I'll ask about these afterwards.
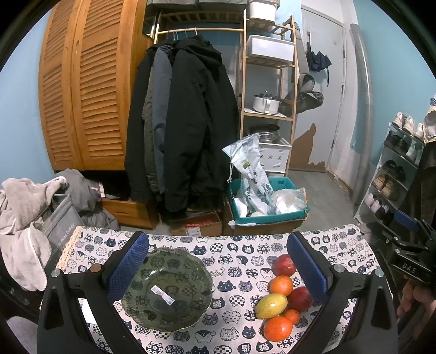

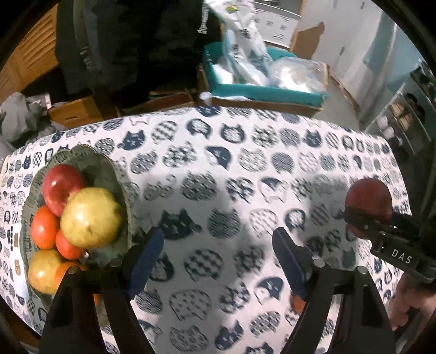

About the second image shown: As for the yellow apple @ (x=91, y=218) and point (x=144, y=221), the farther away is point (x=144, y=221).
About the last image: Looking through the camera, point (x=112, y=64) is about 28.0 centimetres away.
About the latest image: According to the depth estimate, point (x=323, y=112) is 91.7 centimetres from the camera.
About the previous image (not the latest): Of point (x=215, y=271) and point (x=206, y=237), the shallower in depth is point (x=215, y=271).
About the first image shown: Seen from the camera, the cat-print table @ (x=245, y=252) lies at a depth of 47.5 centimetres.
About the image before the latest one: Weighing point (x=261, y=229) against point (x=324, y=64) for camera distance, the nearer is point (x=261, y=229).
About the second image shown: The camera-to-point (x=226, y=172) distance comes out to 21.4 centimetres.
